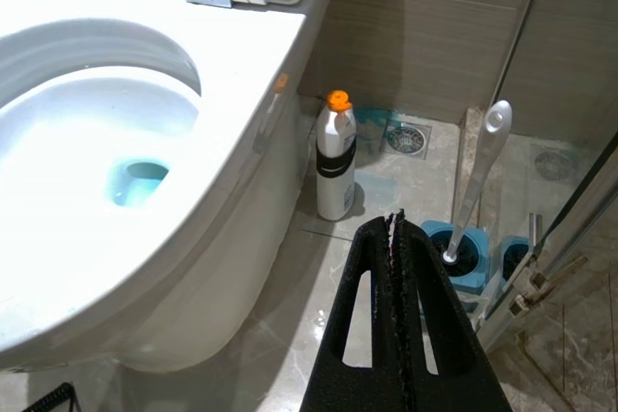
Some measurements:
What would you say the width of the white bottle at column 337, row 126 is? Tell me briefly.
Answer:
6.0 centimeters, roughly.
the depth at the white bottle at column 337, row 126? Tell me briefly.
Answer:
Around 68.4 centimeters.
